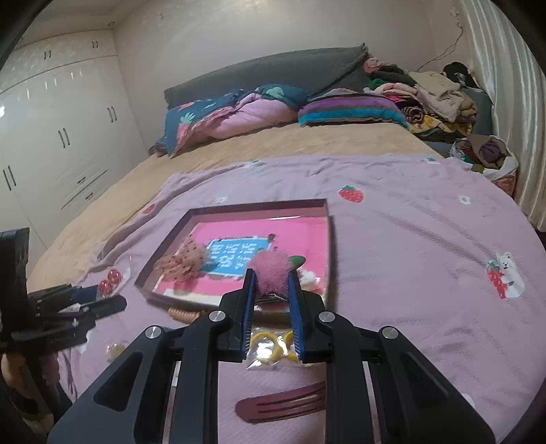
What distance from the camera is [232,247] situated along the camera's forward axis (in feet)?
1.208

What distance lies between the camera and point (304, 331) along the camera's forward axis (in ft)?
0.231

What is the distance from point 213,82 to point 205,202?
6.169 ft

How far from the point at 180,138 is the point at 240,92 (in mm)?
537

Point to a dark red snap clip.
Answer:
(283,404)

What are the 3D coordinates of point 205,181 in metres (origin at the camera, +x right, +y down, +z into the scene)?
(-0.206, -0.134, 0.632)

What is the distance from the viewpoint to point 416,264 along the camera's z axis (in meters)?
0.245

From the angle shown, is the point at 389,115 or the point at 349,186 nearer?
the point at 349,186

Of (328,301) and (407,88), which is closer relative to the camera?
(328,301)

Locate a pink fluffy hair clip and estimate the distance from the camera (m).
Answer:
(273, 269), 0.124 m

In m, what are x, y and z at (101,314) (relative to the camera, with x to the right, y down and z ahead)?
(-0.159, 0.084, 0.135)

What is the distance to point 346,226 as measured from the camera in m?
0.346

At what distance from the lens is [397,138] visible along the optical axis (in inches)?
27.42

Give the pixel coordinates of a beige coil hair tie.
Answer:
(184,314)

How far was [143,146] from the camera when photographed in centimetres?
240.9

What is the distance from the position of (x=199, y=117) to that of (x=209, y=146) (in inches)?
8.15

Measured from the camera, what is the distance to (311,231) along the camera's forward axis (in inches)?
14.26

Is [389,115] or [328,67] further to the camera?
[328,67]

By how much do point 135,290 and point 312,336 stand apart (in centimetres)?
38.3

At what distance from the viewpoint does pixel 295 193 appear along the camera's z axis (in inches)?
18.55
